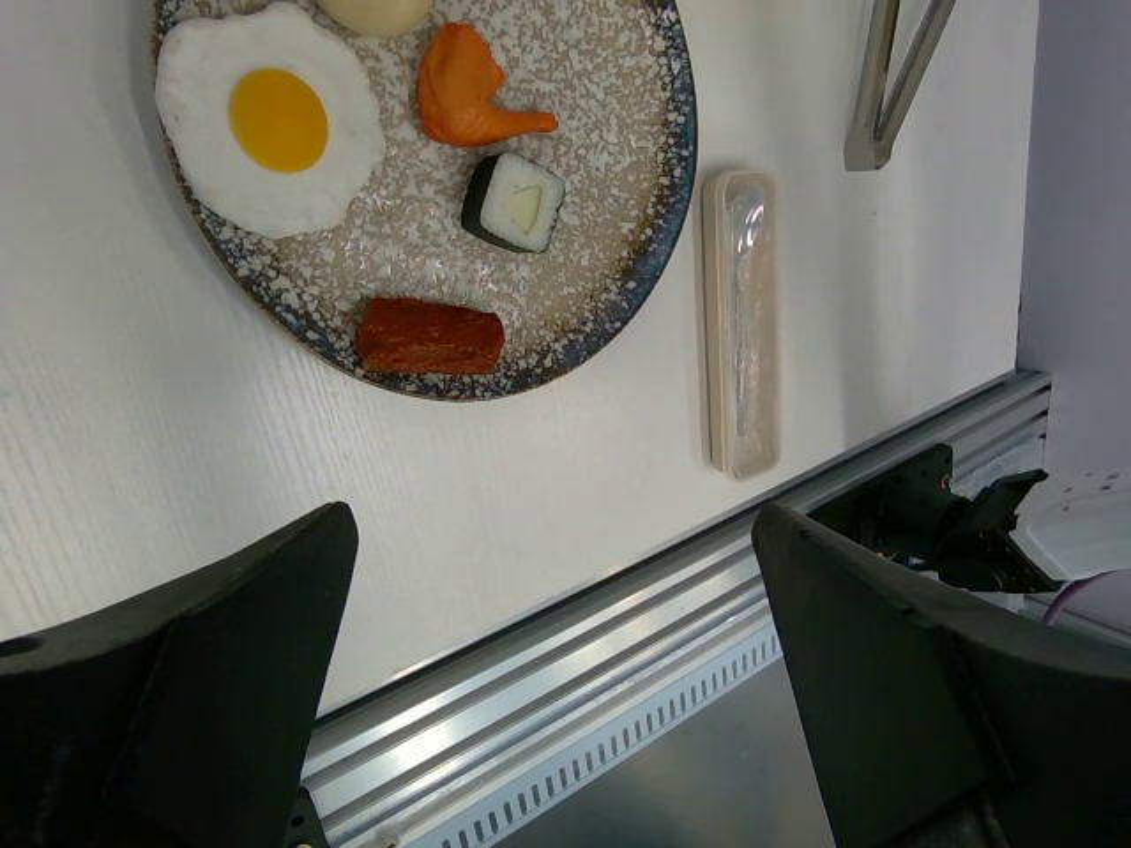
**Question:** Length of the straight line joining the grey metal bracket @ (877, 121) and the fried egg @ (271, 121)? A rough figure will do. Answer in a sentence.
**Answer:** In the real scene, the grey metal bracket @ (877, 121) and the fried egg @ (271, 121) are separated by 17 inches, point to point.

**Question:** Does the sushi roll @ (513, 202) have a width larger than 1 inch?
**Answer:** yes

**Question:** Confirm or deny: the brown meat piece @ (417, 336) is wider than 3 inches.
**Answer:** no

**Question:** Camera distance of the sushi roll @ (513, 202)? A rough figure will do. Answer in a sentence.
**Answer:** The camera is separated from the sushi roll @ (513, 202) by 13 inches.

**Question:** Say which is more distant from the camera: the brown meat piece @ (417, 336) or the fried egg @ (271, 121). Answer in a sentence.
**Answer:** Between the fried egg @ (271, 121) and the brown meat piece @ (417, 336), the one that lies farther from the camera is the brown meat piece.

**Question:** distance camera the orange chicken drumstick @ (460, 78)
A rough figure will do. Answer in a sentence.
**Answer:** By my estimate, the orange chicken drumstick @ (460, 78) is 12 inches from the camera.

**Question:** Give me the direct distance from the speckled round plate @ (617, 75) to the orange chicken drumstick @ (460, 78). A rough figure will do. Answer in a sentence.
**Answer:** Between the speckled round plate @ (617, 75) and the orange chicken drumstick @ (460, 78), the distance is 4 inches.

